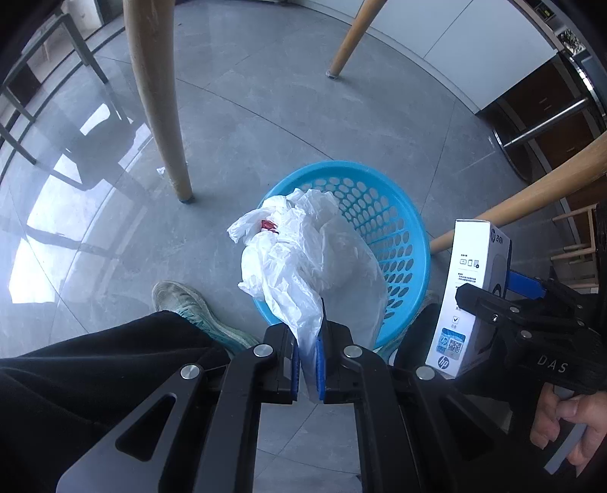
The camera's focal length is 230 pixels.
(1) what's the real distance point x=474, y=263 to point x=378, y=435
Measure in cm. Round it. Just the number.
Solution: 14
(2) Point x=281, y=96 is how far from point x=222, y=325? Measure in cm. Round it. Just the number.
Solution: 67
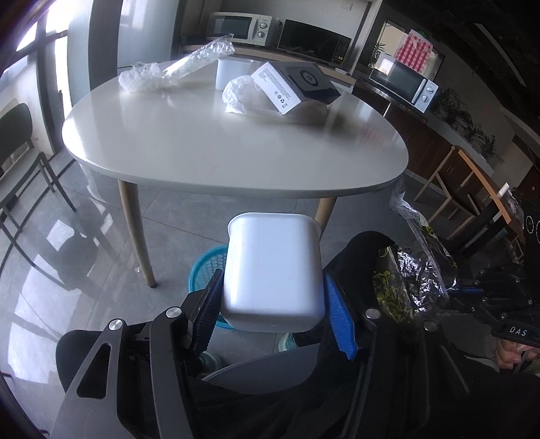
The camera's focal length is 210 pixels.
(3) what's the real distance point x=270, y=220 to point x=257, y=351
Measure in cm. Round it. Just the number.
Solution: 73
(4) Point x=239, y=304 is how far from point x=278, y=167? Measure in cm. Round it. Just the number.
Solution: 12
